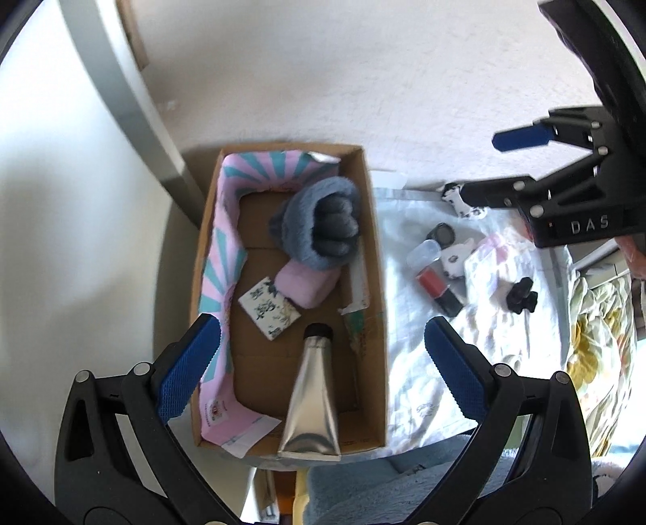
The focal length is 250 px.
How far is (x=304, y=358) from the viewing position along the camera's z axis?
25.2 centimetres

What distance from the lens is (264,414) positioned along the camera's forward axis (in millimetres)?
244

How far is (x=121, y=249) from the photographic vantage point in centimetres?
17.9

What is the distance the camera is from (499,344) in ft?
1.033

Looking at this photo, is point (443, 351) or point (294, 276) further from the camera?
point (294, 276)

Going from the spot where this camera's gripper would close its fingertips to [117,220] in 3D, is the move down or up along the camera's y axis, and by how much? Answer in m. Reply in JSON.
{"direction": "up", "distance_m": 0.066}

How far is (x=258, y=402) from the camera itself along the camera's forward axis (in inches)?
10.29

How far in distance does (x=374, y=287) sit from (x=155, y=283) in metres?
0.241

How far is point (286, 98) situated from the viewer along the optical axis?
8.63 inches

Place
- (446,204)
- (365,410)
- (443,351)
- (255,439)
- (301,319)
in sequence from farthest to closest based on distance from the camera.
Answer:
(446,204) → (301,319) → (365,410) → (255,439) → (443,351)

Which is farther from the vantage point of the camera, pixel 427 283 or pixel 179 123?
pixel 427 283

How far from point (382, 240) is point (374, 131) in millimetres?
154

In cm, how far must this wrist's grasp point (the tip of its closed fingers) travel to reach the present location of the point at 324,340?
15.0

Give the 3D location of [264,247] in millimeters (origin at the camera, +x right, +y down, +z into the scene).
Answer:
(-76, -8, 325)

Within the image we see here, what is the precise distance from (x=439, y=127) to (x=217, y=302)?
33.6 cm

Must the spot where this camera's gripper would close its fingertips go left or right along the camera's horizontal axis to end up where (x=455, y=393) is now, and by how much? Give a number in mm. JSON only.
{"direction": "right", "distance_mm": 51}

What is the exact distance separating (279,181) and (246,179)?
4.4cm

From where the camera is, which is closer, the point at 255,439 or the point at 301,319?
the point at 255,439

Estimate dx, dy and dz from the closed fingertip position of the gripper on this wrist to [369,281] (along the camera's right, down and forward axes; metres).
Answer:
(0.046, -0.008, 0.105)

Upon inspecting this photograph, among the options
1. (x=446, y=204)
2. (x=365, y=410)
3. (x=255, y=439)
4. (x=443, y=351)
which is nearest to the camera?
(x=443, y=351)

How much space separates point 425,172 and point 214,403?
0.424 m

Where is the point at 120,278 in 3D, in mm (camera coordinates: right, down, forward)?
(-189, 24, 175)

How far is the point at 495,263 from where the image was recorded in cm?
30.9

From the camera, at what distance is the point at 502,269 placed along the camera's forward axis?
1.178 feet

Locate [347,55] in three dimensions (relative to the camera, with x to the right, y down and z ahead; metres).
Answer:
(0.024, -0.183, 0.174)

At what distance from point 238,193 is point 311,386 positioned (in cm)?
25.9

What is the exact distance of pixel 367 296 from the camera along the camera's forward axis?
0.236 meters
